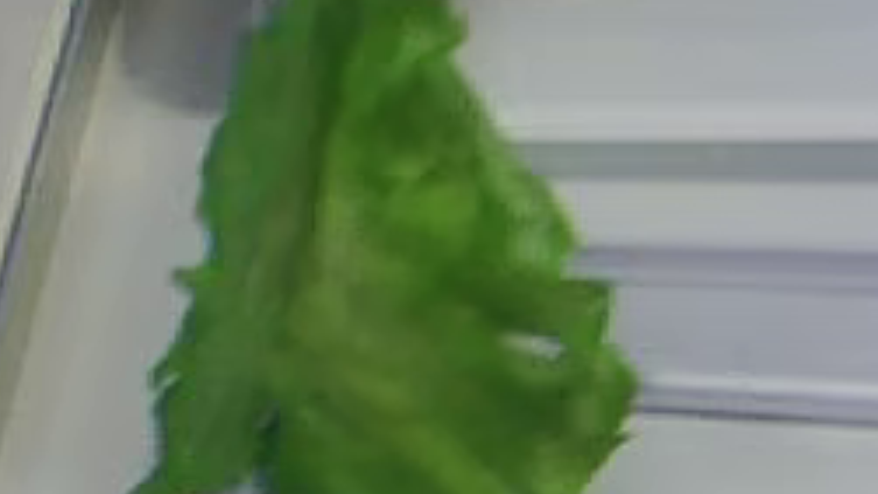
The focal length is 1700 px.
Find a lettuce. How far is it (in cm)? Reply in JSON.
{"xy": [390, 348], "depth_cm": 28.7}
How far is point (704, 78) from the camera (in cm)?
35.3
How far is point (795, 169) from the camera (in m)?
0.338
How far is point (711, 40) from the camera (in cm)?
35.6
